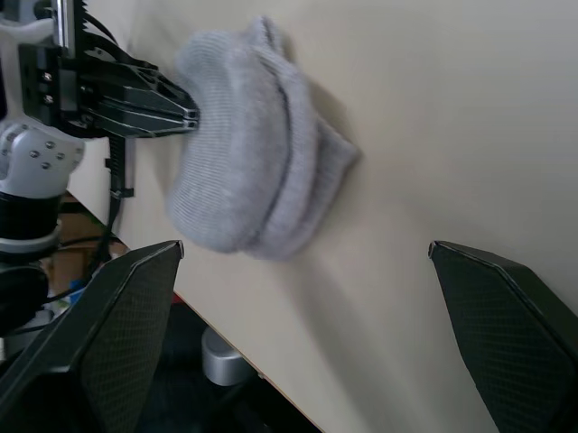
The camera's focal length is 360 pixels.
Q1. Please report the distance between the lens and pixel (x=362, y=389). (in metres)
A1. Approx. 0.136 metres

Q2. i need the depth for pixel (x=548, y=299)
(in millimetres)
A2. Approx. 65 millimetres

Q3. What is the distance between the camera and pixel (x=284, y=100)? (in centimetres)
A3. Approx. 13.1 centimetres

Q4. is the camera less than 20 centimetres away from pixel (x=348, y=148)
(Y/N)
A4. Y

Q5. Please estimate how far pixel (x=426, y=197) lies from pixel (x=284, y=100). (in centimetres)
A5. Approx. 6.1 centimetres

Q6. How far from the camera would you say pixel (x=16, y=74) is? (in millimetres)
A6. Approx. 194 millimetres

